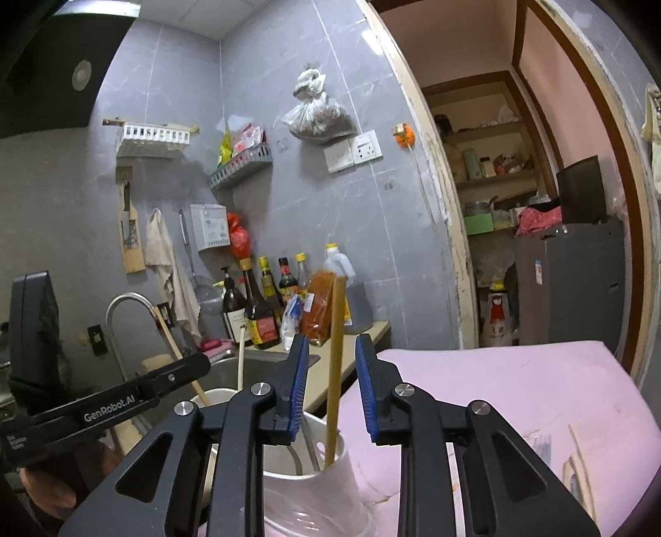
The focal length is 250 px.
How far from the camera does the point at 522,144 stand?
4.297ft

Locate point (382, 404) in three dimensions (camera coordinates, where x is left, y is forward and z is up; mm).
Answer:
(-18, 75, -42)

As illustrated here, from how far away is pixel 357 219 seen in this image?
0.723m

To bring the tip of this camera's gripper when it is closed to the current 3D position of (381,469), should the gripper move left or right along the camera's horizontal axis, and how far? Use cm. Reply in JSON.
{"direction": "right", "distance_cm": 5.9}

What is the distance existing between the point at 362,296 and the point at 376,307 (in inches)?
3.11

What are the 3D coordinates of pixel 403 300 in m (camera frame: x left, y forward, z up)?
(-0.216, 0.700, -0.070)

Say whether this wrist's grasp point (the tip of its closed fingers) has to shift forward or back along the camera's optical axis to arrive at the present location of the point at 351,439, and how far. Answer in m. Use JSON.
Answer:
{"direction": "forward", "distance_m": 0.153}

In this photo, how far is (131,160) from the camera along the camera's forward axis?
58.7 cm

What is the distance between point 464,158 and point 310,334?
1.746 meters

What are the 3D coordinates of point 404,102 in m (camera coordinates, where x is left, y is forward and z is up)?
(-0.218, 0.576, 0.495)

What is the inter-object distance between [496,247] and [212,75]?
6.901 feet

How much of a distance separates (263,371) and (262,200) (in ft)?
1.976

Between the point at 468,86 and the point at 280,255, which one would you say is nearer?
the point at 280,255

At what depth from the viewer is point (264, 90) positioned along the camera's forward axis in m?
0.794

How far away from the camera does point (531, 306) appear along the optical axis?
959mm

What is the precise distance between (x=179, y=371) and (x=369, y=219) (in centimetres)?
64.3

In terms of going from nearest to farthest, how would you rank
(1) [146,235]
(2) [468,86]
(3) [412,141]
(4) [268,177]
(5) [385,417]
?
(5) [385,417] → (3) [412,141] → (1) [146,235] → (4) [268,177] → (2) [468,86]

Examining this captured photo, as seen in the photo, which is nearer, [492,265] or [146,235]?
[146,235]

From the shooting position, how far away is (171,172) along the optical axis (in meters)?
0.728

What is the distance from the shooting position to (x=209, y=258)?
84.8 cm

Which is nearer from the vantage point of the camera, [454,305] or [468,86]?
[454,305]

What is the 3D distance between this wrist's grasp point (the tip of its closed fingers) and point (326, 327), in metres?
0.563

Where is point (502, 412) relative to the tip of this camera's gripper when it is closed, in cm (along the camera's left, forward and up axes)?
(-22.2, 10.3, -13.7)

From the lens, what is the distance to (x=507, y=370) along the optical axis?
0.305m

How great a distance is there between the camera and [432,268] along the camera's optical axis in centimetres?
64.4

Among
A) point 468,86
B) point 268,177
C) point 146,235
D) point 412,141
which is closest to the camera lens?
point 412,141

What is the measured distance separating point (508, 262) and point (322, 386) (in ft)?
5.771
